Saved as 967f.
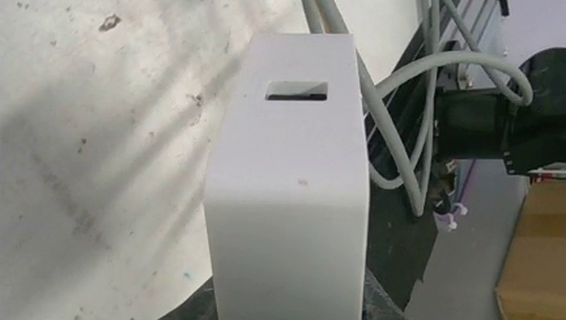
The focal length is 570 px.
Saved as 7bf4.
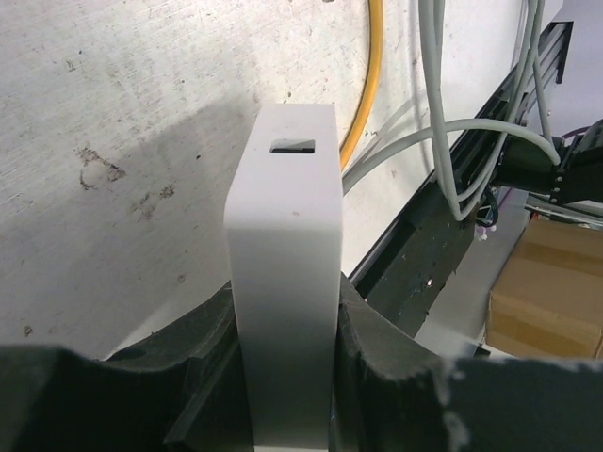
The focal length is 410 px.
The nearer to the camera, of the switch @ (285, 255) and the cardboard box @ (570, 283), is the switch.
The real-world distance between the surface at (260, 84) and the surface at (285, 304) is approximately 10.1 cm.
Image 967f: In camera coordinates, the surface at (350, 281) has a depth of 8.1 cm.
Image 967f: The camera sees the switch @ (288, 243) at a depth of 7.8 cm.
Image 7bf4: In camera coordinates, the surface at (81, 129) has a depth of 11.1 cm.
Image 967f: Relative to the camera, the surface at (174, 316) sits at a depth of 10.1 cm.
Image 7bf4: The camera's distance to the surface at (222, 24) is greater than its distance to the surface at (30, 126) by 3.5 cm.
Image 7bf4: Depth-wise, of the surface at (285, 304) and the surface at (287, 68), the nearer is the surface at (285, 304).
